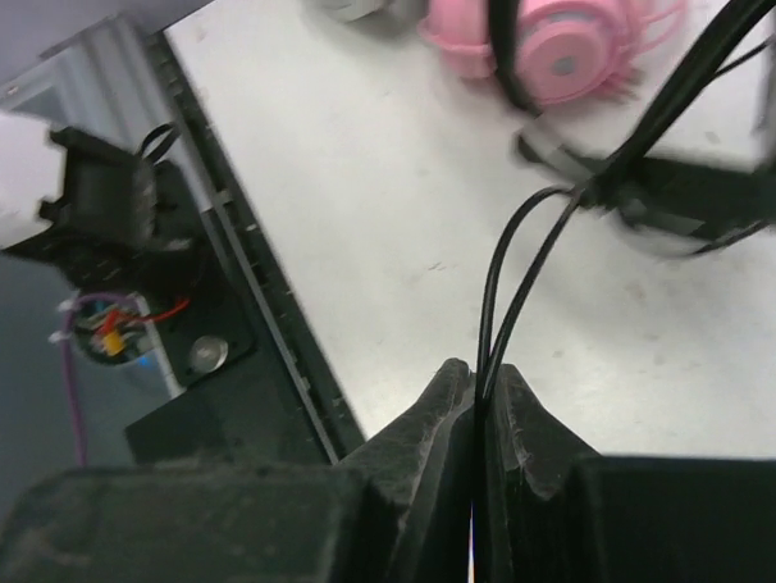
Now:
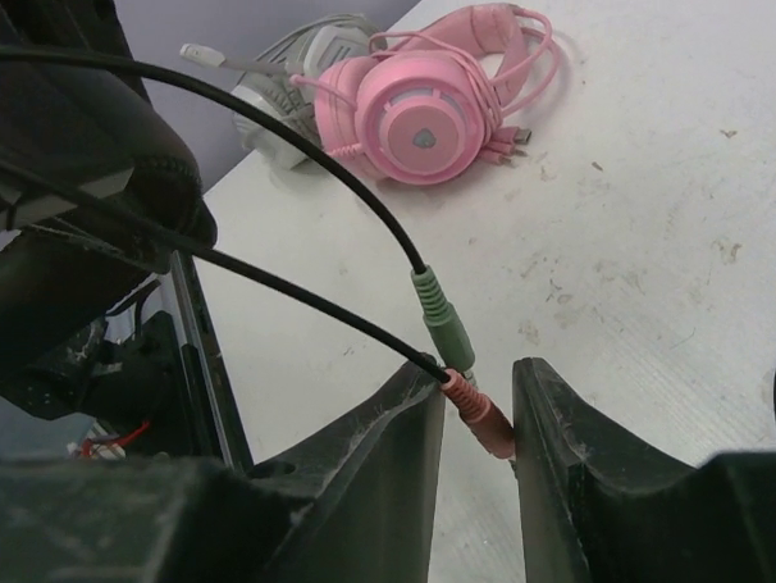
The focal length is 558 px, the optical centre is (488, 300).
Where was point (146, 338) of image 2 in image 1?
[160, 193]
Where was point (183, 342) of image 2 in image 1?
[205, 205]
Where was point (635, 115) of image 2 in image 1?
[755, 92]
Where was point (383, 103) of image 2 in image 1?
[538, 17]
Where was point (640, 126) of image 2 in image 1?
[759, 106]
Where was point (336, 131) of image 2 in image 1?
[463, 25]
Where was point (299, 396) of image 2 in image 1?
[379, 303]
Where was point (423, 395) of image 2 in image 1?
on the gripper
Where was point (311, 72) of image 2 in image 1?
out of view
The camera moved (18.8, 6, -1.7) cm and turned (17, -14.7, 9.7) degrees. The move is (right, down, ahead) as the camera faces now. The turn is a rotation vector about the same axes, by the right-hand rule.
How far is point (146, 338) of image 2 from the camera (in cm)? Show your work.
In image 1: (160, 193)
Lens distortion: small
With the camera's turn undone = (160, 193) rotated by (-17, 14.7, -9.7) degrees = (332, 402)
Shift in x = 332 - 146 = 186 px
Pixels from centre = 332 - 488 = -156 px
Depth = (focal length · move right - pixels from centre · move ahead) / shift = (558 · 18.8 - (-156) · (-1.7)) / 186 = (10490.4 - 265.2) / 186 = 10225.2 / 186 = 55.0 cm
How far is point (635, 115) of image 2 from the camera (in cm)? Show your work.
In image 1: (755, 92)
Lens distortion: small
With the camera's turn undone = (755, 92) rotated by (-17, 14.7, -9.7) degrees = (897, 191)
Shift in x = 897 - 635 = 262 px
Pixels from centre = 897 - 488 = 409 px
Depth = (focal length · move right - pixels from centre · move ahead) / shift = (558 · 18.8 - 409 · (-1.7)) / 262 = (10490.4 - (-695.3)) / 262 = 11185.7 / 262 = 42.7 cm
